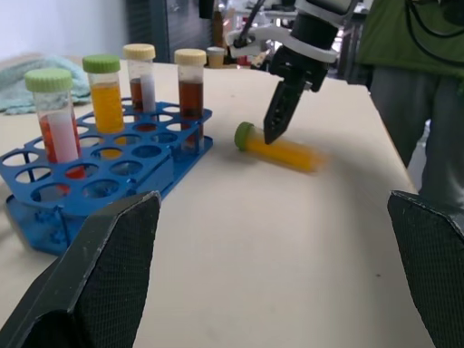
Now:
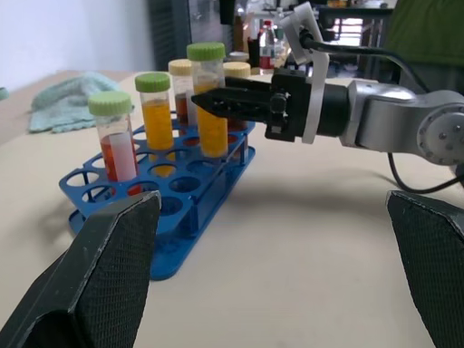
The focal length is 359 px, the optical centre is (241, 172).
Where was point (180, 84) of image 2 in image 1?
[136, 69]
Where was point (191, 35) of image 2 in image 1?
[168, 27]
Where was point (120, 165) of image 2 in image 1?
[60, 146]
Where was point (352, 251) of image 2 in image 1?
[292, 242]
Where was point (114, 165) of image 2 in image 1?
[53, 146]
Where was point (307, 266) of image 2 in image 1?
[245, 255]
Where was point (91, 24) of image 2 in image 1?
[62, 8]
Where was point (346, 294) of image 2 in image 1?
[279, 284]
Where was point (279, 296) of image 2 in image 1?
[211, 284]
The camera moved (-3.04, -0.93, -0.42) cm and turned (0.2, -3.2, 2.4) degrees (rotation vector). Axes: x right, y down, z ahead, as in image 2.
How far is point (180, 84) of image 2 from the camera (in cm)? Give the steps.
Match in image 1: (136, 69)
Lens distortion: small
Corrected for the turn = (136, 69) rotated by (-0.2, 3.2, -2.4) degrees = (153, 76)
Shift in x = 153 - 180 = -27 px
Pixels from centre = 153 - 241 = -88 px
Depth = (focal length * move right - pixels from centre * move ahead) / shift = (359 * (-3.04) - (-88) * (-0.42)) / (-27) = (-1091.36 - 36.96) / (-27) = -1128.32 / (-27) = 41.8 cm
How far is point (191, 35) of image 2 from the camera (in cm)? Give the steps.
Match in image 1: (168, 27)
Lens distortion: small
Corrected for the turn = (168, 27) rotated by (-0.2, 3.2, -2.4) degrees = (183, 33)
Shift in x = 183 - 191 = -8 px, too small to triangulate
Depth by eye ~ 125.5 cm
